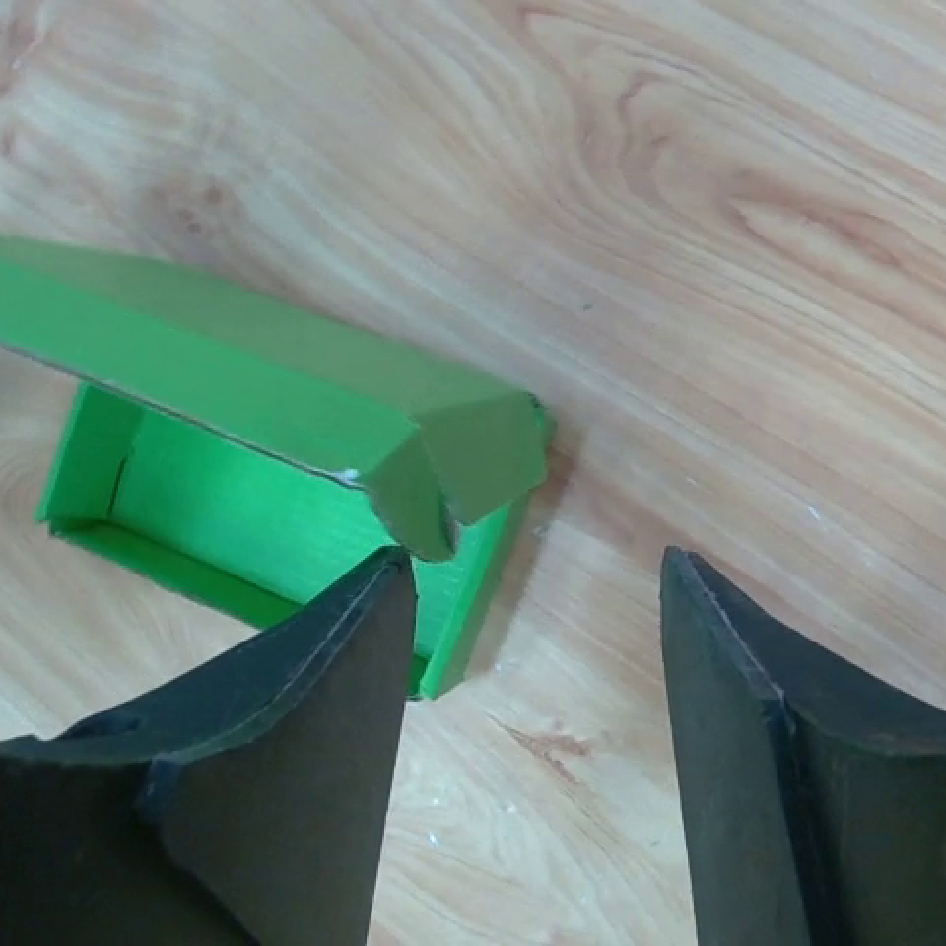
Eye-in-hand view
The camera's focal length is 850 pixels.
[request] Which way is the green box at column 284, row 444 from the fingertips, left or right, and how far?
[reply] 3.2 cm to the left
